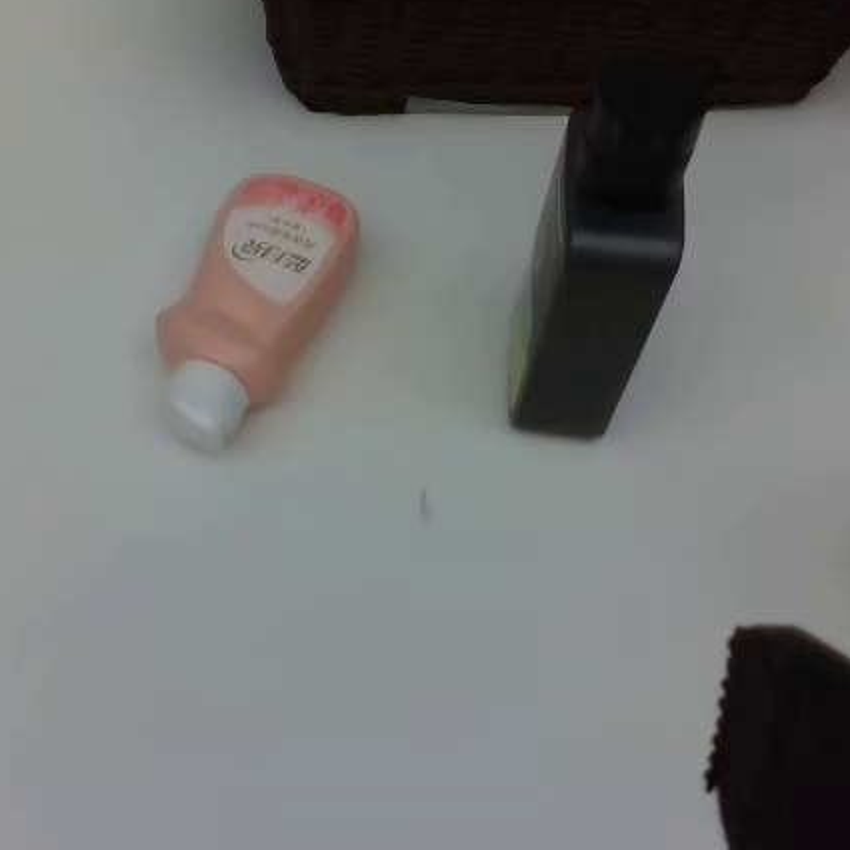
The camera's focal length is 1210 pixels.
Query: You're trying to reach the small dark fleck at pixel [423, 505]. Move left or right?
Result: Right.
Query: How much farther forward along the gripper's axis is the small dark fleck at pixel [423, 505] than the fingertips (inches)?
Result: Approx. 10.4in.
